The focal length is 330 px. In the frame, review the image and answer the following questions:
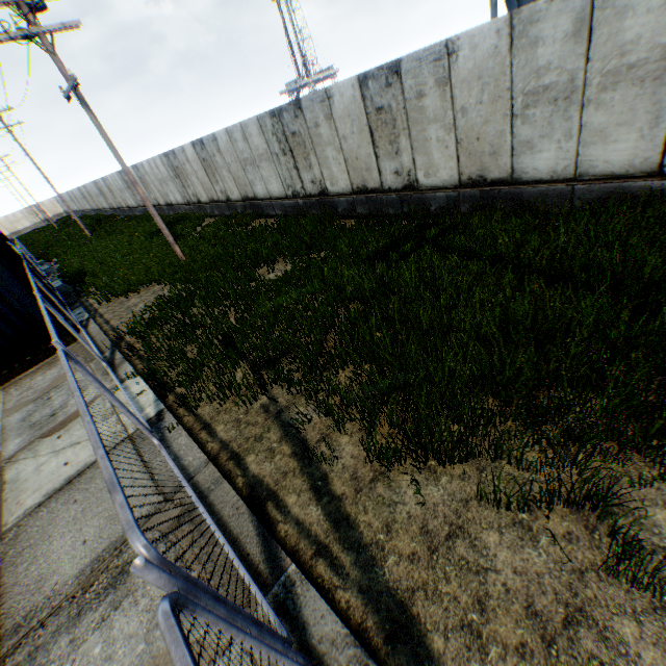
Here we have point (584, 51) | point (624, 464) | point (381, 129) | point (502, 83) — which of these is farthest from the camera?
point (381, 129)

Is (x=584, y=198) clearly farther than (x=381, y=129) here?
No

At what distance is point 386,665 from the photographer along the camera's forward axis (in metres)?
2.72

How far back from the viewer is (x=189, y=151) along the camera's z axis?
54.4 ft

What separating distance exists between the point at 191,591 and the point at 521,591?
2.72 m

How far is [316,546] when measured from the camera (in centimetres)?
360

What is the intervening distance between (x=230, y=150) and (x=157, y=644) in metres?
15.6

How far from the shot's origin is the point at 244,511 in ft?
13.1

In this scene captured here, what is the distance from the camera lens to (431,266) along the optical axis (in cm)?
658

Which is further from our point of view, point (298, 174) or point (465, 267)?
point (298, 174)

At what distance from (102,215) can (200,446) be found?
148 ft

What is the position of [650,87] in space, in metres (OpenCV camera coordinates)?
(5.01, -3.86, 5.25)

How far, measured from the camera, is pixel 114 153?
36.3ft

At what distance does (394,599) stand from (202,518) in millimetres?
2415

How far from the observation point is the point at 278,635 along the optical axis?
248 centimetres

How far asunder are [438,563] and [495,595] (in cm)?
50

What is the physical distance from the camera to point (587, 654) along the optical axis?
2.45 m

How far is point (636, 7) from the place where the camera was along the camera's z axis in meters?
4.88

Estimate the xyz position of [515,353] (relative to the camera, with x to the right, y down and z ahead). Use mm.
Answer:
(2432, 270, 4434)

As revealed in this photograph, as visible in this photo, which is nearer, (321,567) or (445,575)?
(445,575)

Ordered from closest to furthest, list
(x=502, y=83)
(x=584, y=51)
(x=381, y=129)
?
1. (x=584, y=51)
2. (x=502, y=83)
3. (x=381, y=129)

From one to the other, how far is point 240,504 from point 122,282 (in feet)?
40.1

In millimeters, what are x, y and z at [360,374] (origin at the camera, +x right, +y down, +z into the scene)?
(406, 606, 4906)
